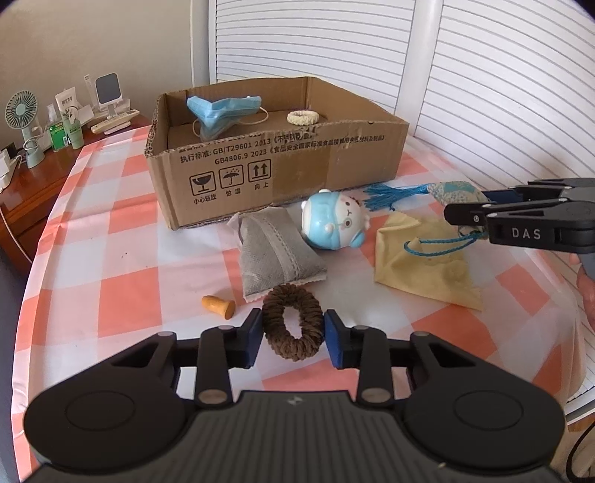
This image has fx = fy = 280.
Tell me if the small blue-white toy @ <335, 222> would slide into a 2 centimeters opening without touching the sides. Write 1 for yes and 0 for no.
0
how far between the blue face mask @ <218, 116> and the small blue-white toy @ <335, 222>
They're about 21.1 centimeters apart.
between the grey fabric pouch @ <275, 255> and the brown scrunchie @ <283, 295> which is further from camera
The grey fabric pouch is more distant.
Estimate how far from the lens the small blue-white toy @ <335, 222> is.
About 20.0 centimeters.
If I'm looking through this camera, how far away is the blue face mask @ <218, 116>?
29.9 centimeters from the camera.
